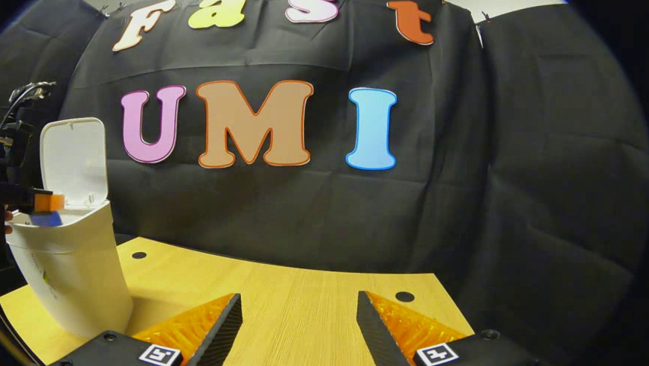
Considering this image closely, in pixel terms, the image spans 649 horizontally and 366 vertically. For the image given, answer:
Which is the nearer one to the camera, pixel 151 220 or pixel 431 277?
pixel 431 277

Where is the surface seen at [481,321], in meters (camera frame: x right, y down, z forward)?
(0.614, 0.544, 0.630)

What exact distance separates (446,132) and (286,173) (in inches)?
21.05

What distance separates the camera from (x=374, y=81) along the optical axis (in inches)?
27.59

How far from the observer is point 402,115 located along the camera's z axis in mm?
711

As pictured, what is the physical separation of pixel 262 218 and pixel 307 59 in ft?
1.938

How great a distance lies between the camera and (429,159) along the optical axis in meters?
0.720

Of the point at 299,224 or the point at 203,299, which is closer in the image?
the point at 203,299

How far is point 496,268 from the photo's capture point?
2.095 ft

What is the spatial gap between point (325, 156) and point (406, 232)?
372 millimetres

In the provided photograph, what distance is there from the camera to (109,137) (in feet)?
2.110

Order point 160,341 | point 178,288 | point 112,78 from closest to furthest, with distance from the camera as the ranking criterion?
point 160,341 → point 178,288 → point 112,78

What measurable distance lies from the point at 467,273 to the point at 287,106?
0.904 m

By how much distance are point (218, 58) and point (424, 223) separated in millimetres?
921

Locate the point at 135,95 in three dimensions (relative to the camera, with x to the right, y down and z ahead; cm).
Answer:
(-67.4, -40.3, 65.8)

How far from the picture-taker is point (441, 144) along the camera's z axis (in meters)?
0.718

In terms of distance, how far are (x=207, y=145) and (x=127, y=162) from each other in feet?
1.164

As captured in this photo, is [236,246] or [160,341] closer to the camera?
[160,341]

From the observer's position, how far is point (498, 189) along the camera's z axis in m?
0.683

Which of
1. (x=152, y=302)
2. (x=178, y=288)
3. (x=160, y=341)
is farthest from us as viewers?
(x=178, y=288)

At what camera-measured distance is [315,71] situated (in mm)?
691

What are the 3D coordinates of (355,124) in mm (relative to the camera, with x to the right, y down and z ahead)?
(95, -200, 712)

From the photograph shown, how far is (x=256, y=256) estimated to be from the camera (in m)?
0.752
